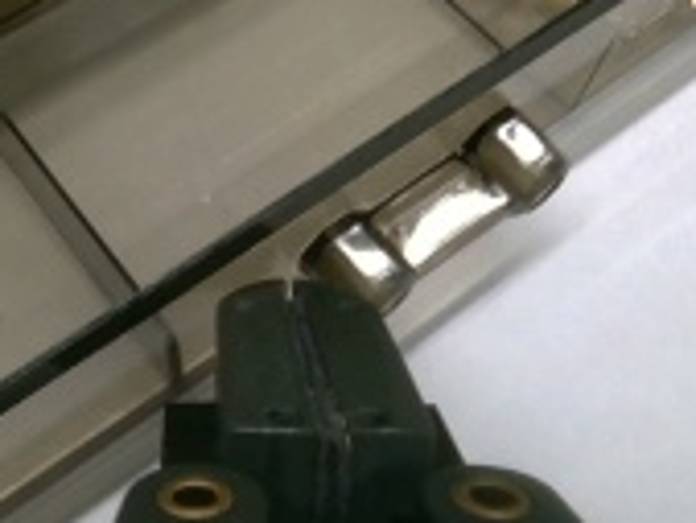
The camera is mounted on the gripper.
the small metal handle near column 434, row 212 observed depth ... 0.11 m
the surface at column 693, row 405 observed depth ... 0.12 m
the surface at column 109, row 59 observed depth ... 0.14 m
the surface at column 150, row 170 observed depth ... 0.13 m
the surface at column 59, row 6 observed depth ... 0.14 m
